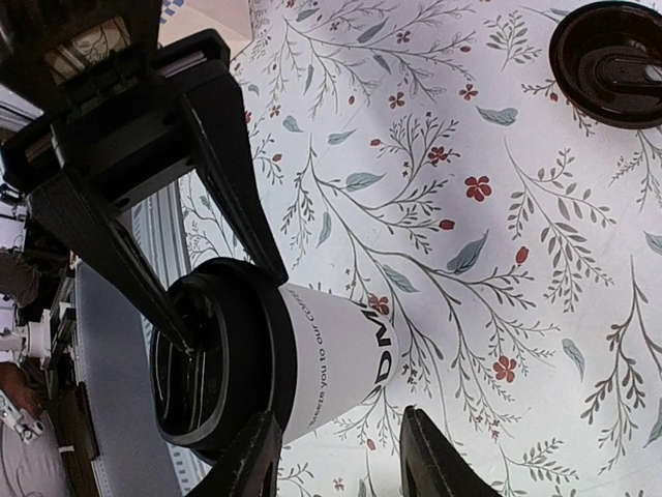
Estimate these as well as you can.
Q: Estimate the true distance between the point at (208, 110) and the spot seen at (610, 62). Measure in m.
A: 0.221 metres
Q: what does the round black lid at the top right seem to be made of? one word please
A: plastic
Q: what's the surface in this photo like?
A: it's a white surface with a pattern of leafy branches and small red flowers.
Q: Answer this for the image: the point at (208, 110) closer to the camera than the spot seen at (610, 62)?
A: yes
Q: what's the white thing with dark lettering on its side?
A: it's a paper cup with a black lid, lying on its side.
